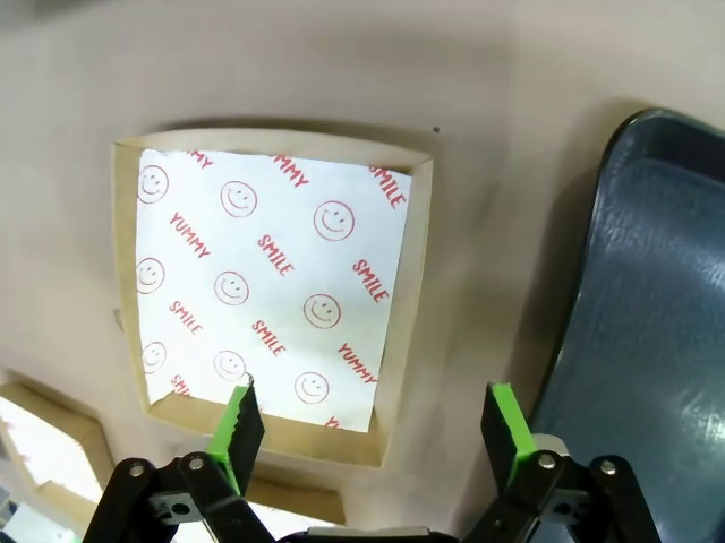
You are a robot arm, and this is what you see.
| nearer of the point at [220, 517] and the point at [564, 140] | the point at [220, 517] |
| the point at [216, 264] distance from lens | 190 mm |
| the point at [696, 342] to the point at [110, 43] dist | 347 mm |
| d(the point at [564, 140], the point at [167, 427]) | 278 mm |
